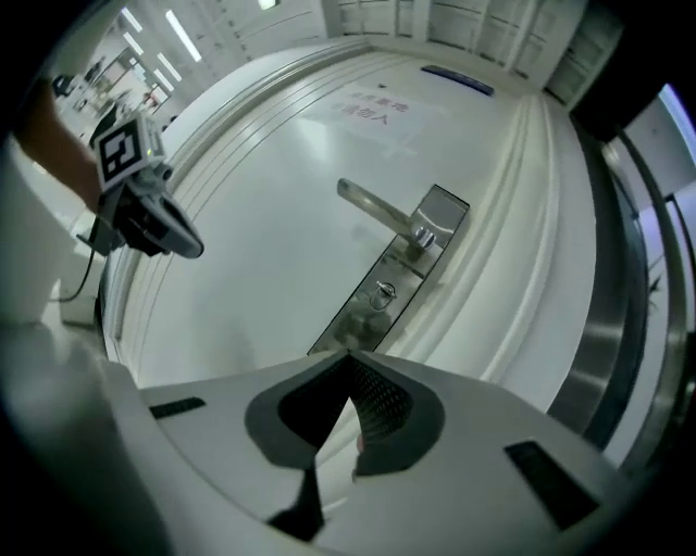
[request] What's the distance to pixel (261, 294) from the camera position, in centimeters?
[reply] 24.2 cm.
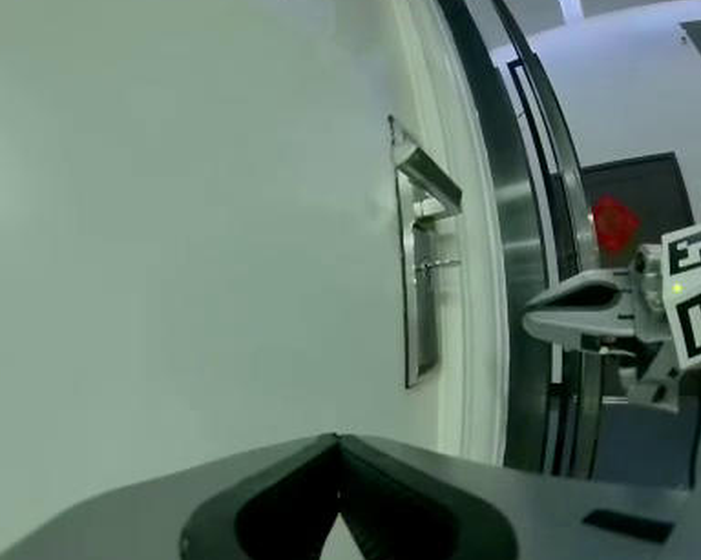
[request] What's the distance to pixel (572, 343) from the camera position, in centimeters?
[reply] 20.0 cm.
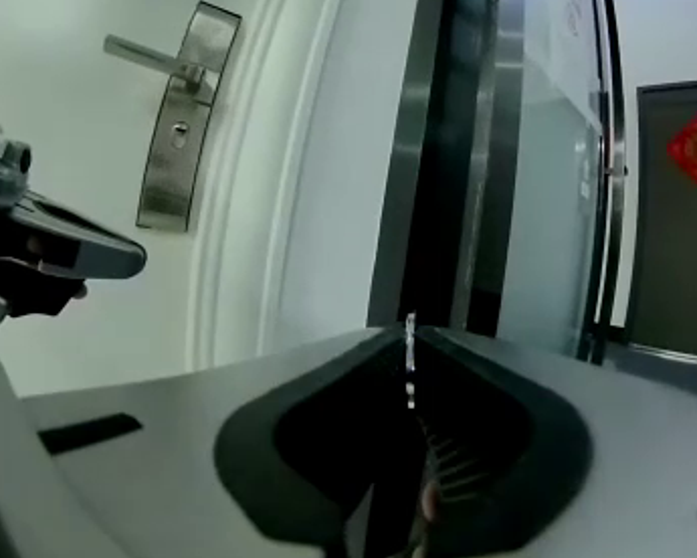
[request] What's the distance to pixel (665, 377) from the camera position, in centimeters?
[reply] 152.4 cm.
